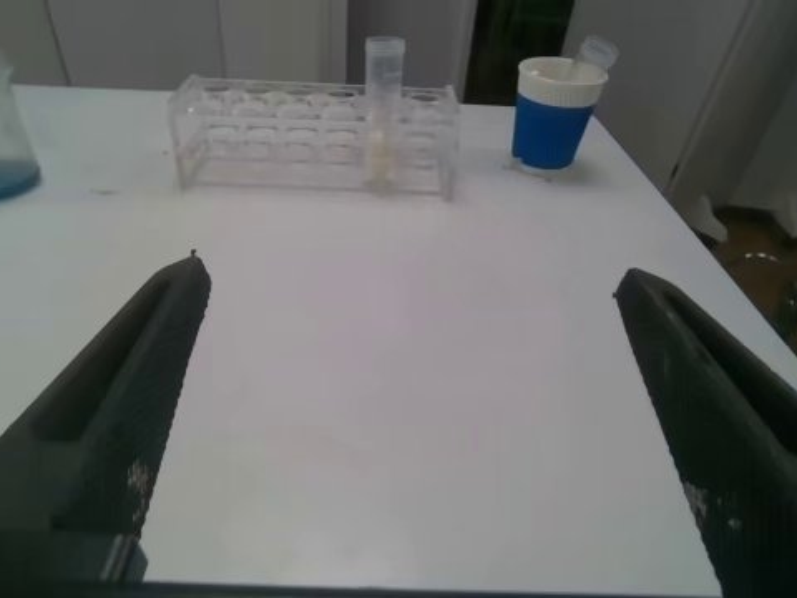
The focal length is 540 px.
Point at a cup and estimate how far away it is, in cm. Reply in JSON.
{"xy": [555, 102], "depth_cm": 46.4}
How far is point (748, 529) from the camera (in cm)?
7.9
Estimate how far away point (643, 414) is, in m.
0.289
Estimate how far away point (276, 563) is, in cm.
22.1
